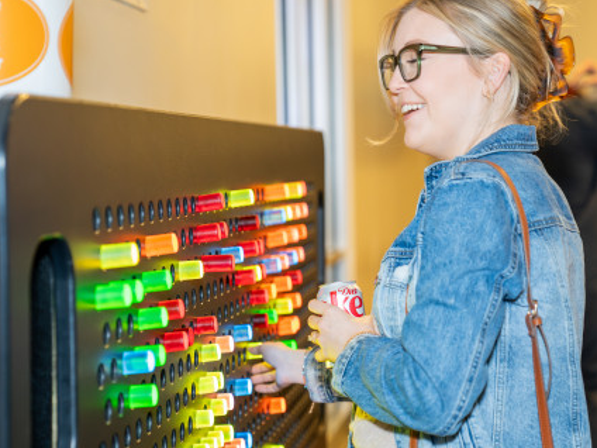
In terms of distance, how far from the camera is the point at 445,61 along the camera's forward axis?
4.94 feet

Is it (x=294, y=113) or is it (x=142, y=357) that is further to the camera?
(x=294, y=113)

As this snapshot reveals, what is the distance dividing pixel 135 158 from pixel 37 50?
0.47ft

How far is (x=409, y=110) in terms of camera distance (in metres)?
1.56

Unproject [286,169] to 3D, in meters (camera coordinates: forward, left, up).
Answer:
(1.76, 0.02, 0.09)

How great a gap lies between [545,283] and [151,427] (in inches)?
23.2

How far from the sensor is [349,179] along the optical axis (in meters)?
4.85

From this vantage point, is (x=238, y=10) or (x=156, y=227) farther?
(x=238, y=10)

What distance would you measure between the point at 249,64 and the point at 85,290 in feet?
5.71

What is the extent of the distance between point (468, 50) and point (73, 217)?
78 centimetres

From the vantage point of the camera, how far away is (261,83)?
2.74 metres

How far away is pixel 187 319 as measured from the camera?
1.25 meters

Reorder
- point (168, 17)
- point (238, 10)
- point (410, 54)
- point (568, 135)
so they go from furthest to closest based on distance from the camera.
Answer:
point (568, 135) > point (238, 10) > point (168, 17) > point (410, 54)

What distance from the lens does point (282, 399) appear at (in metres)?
1.69

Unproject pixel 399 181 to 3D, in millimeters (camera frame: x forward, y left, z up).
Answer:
(6770, -664, 283)

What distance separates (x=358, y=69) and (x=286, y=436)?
11.8 ft

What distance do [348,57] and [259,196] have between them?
334cm

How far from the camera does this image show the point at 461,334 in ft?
4.15

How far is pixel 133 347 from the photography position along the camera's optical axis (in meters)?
1.06

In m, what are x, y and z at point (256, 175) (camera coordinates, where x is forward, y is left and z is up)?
(1.57, 0.06, 0.07)

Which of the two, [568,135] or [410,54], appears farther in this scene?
[568,135]

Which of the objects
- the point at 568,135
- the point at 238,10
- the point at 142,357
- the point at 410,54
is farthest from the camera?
the point at 568,135

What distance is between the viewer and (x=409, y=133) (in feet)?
5.10
